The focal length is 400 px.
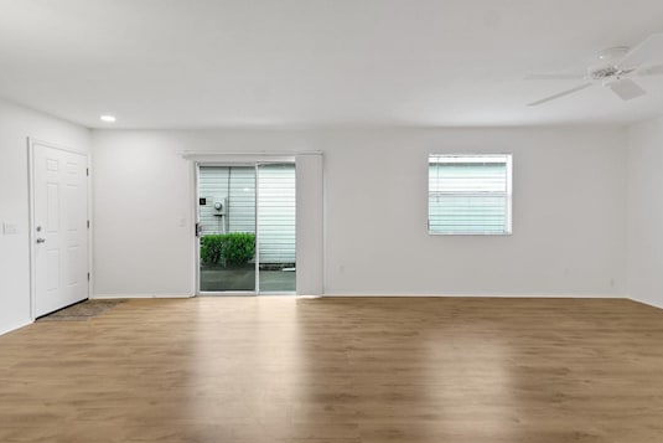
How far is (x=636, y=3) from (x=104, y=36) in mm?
3344

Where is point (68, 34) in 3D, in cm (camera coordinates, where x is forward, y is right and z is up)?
(274, -177, 126)

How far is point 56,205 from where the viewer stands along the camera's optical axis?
5.19 meters

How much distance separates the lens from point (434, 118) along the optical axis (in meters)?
5.30

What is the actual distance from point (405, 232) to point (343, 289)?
1.27 meters

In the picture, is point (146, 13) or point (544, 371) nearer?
point (146, 13)

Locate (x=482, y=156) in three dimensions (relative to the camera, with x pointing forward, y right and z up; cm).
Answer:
(609, 230, 98)

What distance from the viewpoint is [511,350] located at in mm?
3649

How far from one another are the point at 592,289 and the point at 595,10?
481 centimetres

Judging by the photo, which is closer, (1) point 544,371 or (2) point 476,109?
(1) point 544,371

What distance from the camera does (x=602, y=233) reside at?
593cm

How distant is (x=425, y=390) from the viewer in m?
2.83

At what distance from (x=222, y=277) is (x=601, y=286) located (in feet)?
18.9

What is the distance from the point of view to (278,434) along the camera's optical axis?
2284 millimetres

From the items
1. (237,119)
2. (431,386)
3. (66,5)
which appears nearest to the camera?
(66,5)

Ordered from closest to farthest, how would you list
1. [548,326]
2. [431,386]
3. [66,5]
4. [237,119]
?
1. [66,5]
2. [431,386]
3. [548,326]
4. [237,119]

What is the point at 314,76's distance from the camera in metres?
3.62

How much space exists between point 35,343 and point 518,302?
5.79m

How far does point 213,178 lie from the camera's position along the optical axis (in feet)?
20.2

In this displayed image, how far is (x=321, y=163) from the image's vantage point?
5.97m

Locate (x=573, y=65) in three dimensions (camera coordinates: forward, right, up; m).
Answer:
(3.24, 1.95, 1.26)

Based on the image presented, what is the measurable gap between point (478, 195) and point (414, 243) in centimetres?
125
